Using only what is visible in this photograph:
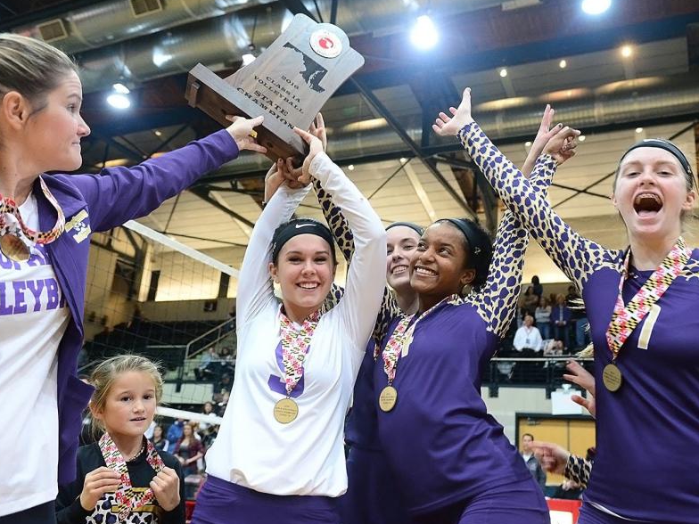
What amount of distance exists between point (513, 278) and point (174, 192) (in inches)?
50.0

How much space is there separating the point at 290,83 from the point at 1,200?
1473 millimetres

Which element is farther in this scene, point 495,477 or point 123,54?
point 123,54

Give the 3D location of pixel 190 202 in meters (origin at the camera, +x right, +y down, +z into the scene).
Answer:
(-4.05, -1.51, 16.74)

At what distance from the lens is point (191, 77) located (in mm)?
2471

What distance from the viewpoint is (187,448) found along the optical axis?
11.6 m

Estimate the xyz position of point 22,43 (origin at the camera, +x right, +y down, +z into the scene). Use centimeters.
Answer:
(-82, -55, 164)

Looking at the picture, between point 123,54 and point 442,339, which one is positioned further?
point 123,54

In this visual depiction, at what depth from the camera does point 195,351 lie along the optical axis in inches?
677

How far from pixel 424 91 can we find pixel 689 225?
338 inches

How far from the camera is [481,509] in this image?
2.00m

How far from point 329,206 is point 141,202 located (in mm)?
1072

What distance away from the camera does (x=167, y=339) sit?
18.3 metres

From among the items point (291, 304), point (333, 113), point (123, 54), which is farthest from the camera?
point (333, 113)

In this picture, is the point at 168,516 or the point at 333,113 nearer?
the point at 168,516

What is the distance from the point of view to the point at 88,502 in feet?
8.50

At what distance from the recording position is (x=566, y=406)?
11.6 metres

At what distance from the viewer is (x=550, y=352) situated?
12.3 m

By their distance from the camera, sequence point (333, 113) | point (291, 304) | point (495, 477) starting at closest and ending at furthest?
1. point (495, 477)
2. point (291, 304)
3. point (333, 113)

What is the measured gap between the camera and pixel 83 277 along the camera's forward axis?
65.9 inches

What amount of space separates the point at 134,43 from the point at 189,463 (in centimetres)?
656

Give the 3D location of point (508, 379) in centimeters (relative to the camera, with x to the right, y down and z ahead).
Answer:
(301, 221, 1238)

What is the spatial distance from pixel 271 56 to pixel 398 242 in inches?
41.0
